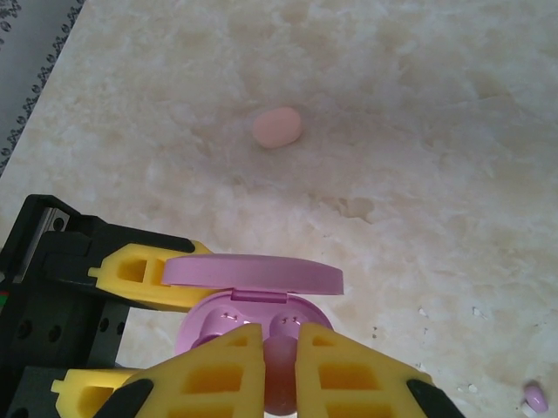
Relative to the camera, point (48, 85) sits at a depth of 53.3cm.
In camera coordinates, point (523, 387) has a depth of 32.0cm.
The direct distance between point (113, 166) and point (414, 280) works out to 41.3cm.
